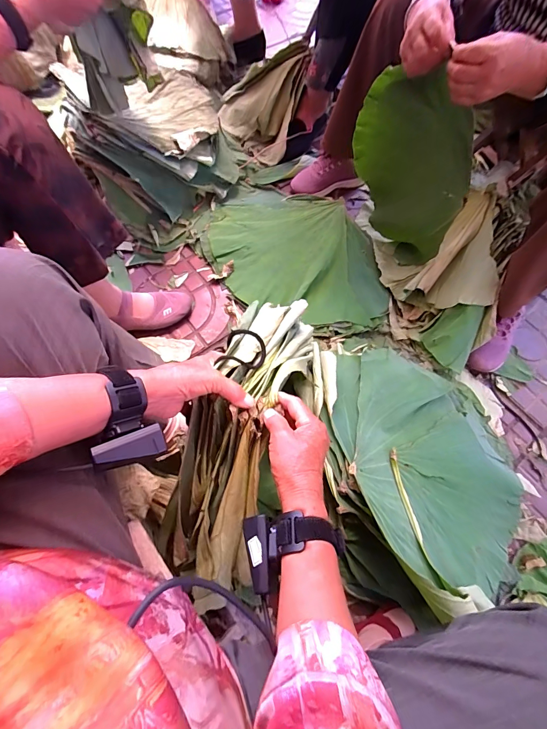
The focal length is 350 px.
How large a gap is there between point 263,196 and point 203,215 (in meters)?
0.17

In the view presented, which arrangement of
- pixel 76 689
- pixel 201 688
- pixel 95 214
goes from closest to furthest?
pixel 76 689, pixel 201 688, pixel 95 214

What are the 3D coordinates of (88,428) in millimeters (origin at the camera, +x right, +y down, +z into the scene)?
(-173, 60, 328)

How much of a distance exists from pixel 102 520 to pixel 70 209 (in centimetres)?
46.1

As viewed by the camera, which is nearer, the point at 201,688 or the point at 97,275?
the point at 201,688

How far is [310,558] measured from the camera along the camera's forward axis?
0.29 m

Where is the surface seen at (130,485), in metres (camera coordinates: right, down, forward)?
(-0.222, 0.187, 0.543)

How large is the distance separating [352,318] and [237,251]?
340 mm

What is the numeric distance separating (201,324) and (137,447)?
0.52 meters

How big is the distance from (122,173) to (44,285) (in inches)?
26.17

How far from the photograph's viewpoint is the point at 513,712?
0.23 metres

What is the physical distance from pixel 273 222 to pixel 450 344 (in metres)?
0.52

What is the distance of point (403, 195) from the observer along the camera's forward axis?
76.6 centimetres

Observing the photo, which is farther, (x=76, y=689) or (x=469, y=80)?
(x=469, y=80)

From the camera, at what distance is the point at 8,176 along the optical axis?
47.2 centimetres

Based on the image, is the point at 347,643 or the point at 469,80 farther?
the point at 469,80

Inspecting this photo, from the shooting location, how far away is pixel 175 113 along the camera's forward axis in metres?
0.90

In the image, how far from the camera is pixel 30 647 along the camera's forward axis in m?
0.17

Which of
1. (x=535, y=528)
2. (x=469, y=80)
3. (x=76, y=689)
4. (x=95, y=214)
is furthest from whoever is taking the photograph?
(x=535, y=528)

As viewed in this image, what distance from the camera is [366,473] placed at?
1.792ft

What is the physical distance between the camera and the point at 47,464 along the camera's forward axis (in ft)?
1.04

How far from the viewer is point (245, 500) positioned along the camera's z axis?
17.89 inches

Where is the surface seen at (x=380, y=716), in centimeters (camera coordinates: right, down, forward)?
(6.7, 22.0, 21.9)
